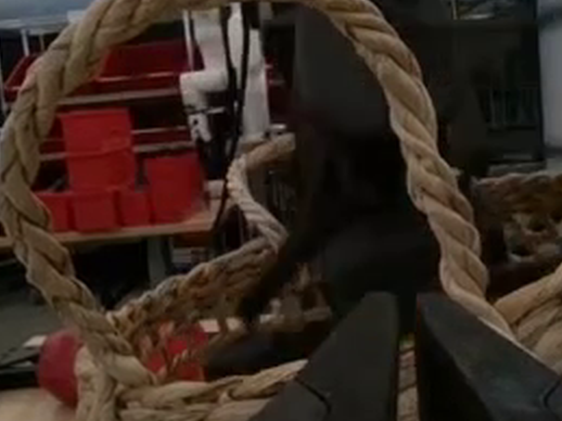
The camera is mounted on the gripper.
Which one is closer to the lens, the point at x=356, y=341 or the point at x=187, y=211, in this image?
the point at x=356, y=341
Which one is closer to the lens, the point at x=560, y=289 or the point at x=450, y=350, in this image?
the point at x=450, y=350
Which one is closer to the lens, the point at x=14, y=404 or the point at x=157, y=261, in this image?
the point at x=14, y=404
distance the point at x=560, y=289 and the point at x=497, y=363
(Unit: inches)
5.0 inches
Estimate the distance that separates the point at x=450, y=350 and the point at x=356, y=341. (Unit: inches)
0.4 inches
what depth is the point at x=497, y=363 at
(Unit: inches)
3.0 inches
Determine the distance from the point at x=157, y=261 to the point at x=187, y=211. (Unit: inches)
7.6 inches
